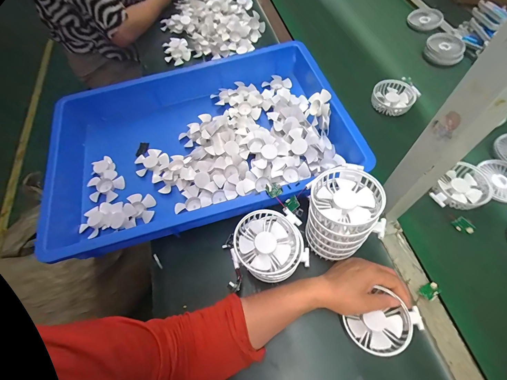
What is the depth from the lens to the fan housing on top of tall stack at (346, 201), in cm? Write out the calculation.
Edge pixels: (309, 197), (385, 197)
Actual size parallel to the image plane: about 10.1 cm
Size in pixels = 385 - 309 = 76 px
Focal length: about 250 px
Distance = focal length * actual size / size in pixels = 250 * 10.1 / 76 = 33.2 cm
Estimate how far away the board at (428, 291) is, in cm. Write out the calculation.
Edge pixels: (417, 291), (439, 291)
Actual size parallel to the image plane: about 3.4 cm
Size in pixels = 439 - 417 = 22 px
Distance = focal length * actual size / size in pixels = 250 * 3.4 / 22 = 38.6 cm
